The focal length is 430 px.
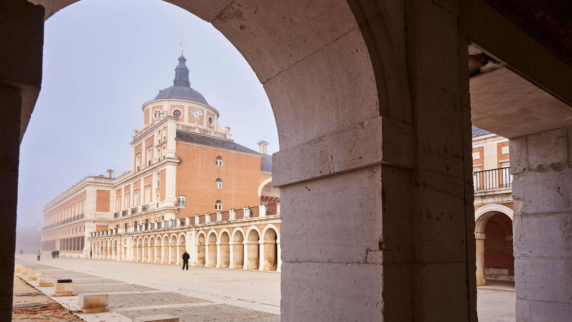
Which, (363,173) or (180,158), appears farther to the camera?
(180,158)

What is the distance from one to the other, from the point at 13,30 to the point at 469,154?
116 inches

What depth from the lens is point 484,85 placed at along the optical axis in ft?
13.8

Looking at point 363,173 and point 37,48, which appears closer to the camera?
point 37,48

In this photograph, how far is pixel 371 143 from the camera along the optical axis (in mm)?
2592

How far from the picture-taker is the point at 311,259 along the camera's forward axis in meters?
2.94

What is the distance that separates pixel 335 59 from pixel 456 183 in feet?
4.03

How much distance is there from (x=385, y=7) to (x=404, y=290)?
1765 mm

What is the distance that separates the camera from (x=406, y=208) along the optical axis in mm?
2680

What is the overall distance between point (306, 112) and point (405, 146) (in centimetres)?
80

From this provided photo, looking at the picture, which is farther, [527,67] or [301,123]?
[527,67]

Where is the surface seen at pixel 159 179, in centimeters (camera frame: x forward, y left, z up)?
(4344, 1279, -188)

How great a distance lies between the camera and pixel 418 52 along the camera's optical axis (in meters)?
2.89

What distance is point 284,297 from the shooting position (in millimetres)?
3164

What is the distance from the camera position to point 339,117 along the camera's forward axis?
2.89 meters

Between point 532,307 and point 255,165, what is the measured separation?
142 feet

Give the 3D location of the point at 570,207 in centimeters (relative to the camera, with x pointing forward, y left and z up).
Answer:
(485, -321, -52)

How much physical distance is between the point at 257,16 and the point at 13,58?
1.77 meters

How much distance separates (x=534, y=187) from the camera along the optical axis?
5.24 metres

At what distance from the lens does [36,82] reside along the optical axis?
1.55 metres

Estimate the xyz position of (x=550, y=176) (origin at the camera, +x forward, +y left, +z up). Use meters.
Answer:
(5.13, -3.16, -0.18)

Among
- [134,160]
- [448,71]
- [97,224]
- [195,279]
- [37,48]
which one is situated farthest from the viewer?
[97,224]

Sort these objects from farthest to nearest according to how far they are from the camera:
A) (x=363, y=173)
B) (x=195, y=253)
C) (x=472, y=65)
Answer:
(x=195, y=253) → (x=472, y=65) → (x=363, y=173)
